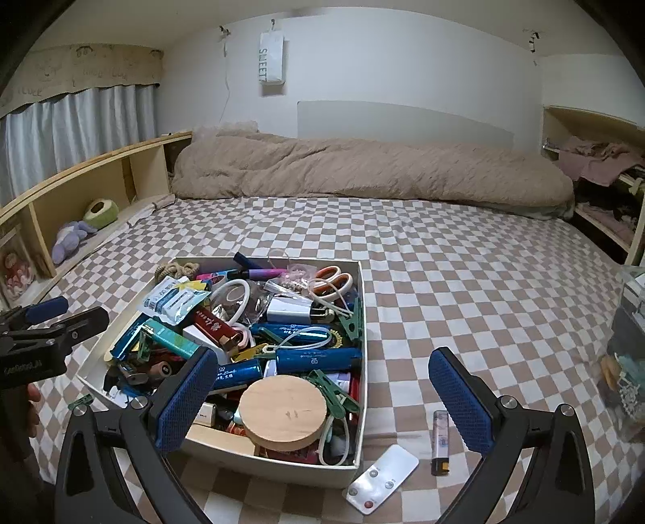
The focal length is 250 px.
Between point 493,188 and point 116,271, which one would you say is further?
point 493,188

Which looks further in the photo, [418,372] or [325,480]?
[418,372]

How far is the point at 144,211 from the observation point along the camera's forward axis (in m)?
0.773

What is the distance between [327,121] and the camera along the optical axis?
1.038 meters

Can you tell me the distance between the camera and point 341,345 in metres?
0.239

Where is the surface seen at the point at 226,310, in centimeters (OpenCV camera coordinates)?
(-11.1, 3.7, 26.2)

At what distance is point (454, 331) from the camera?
0.361 m

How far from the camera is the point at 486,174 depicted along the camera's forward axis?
2.541 ft

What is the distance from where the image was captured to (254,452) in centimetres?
14.4

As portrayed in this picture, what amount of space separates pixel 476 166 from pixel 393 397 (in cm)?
94.4

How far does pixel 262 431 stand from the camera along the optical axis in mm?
144

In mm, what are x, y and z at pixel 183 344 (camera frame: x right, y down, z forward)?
(-133, 64, 201)

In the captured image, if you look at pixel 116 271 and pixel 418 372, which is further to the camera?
pixel 116 271

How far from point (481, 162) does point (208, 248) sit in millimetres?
1070

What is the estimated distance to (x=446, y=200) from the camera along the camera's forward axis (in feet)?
2.880

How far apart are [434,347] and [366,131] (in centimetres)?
108.1

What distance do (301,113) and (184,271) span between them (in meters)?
1.050

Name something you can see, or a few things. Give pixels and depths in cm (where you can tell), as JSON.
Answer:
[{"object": "clear container", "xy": [629, 343]}, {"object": "round wooden lid", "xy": [285, 410], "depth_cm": 16.4}, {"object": "white box", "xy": [262, 460], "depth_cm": 12.6}, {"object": "clear lighter", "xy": [440, 441]}, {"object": "rolled beige blanket", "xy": [363, 173], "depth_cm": 88.8}, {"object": "white remote", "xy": [383, 477], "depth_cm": 18.6}]
